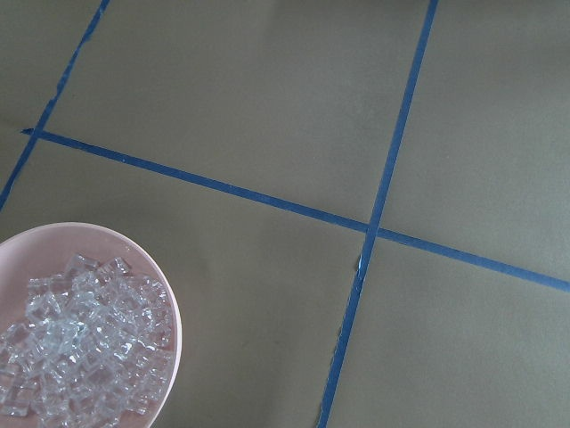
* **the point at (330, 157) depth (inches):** 18.2
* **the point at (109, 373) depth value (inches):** 14.5
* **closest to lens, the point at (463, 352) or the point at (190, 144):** point at (463, 352)
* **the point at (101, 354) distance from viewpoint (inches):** 14.6
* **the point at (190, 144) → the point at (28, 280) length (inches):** 8.4
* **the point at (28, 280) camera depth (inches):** 15.3
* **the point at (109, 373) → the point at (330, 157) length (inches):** 12.1
